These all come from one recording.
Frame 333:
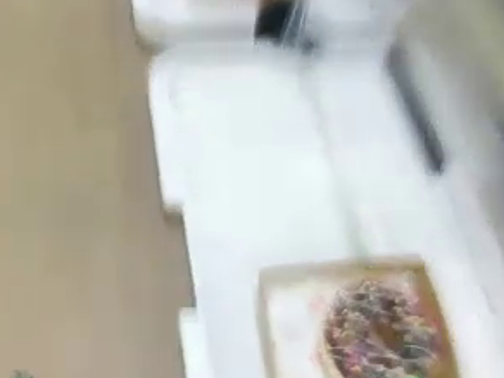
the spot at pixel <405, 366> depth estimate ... 45cm
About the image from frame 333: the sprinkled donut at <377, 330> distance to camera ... 46cm
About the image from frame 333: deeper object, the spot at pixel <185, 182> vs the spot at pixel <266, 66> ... the spot at pixel <266, 66>
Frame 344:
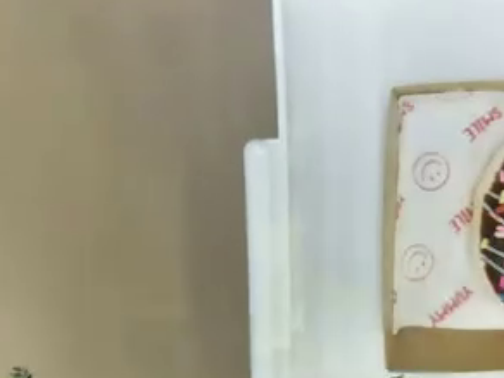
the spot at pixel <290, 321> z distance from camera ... 30cm
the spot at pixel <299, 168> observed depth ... 29cm
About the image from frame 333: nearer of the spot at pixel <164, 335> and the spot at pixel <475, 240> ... the spot at pixel <164, 335>
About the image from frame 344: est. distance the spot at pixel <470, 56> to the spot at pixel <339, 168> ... 8cm
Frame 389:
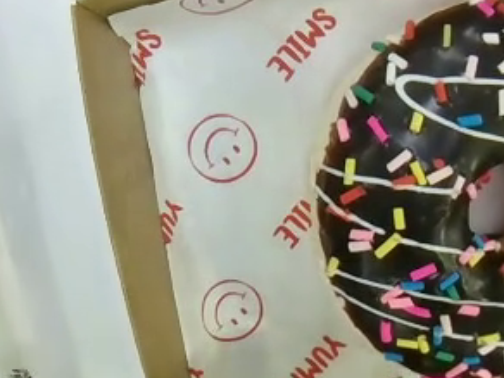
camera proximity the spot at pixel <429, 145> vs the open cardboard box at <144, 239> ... the spot at pixel <429, 145>
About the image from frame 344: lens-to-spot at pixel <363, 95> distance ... 28cm
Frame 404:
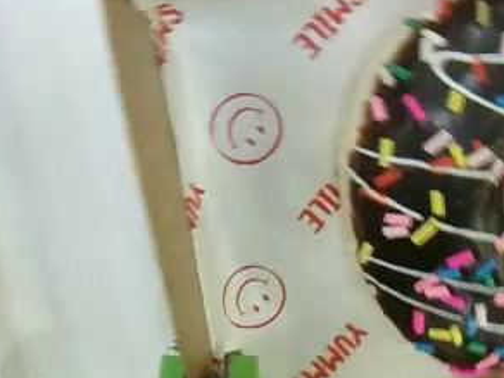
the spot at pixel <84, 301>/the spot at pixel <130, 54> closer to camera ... the spot at pixel <130, 54>
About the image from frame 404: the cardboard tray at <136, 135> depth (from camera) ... 13cm
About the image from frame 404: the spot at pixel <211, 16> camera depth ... 15cm
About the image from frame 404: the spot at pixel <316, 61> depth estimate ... 15cm
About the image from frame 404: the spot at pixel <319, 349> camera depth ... 16cm
